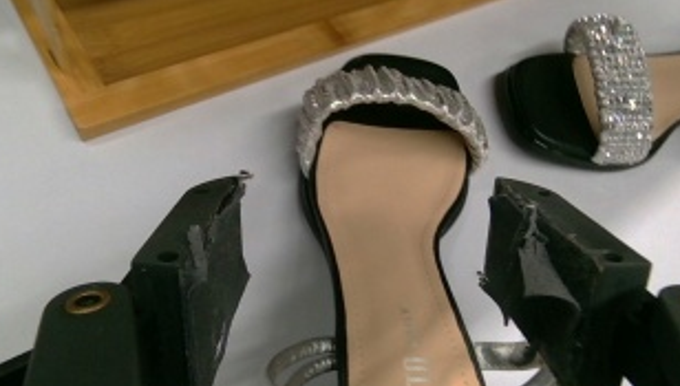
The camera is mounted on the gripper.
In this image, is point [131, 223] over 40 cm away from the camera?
no
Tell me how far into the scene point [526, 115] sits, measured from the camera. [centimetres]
27.8 cm
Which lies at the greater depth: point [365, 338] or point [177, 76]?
point [177, 76]
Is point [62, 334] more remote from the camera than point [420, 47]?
no
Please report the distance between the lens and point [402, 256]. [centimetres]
20.1 cm
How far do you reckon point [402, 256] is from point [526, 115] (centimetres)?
13.2 cm
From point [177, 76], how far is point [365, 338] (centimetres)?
16.5 cm
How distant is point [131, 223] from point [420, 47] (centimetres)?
21.1 cm
